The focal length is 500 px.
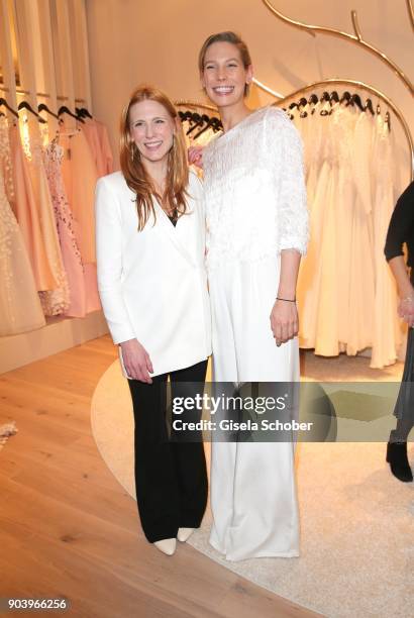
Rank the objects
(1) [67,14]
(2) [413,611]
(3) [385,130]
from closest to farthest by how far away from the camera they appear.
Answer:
(2) [413,611] < (3) [385,130] < (1) [67,14]

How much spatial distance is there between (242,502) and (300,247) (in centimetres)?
80

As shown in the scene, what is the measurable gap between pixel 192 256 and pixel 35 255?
2374 mm

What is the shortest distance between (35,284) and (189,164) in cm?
219

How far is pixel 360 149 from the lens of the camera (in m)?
2.94

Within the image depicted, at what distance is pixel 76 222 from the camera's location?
3852 mm

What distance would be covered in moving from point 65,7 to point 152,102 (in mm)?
3198

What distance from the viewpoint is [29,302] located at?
341cm

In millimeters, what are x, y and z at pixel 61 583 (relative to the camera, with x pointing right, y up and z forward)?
(-450, -845, 1539)

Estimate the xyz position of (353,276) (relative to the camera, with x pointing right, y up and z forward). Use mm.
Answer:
(900, 201, 3059)

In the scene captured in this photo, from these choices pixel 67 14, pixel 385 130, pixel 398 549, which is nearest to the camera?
pixel 398 549

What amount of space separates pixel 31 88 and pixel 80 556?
316 centimetres

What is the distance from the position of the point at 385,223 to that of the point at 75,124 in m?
2.47

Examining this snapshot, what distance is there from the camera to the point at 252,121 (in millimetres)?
1378

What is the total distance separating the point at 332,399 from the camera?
2832 mm

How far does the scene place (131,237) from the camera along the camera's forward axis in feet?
4.62

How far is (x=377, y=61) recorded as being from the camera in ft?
10.2

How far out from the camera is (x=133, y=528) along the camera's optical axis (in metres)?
1.80

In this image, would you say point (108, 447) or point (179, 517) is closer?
point (179, 517)

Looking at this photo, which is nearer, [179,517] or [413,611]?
[413,611]

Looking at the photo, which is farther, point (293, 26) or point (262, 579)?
point (293, 26)

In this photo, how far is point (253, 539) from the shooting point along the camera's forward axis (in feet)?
5.19

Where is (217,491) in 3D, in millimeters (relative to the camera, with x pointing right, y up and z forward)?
(34, -590, 1615)
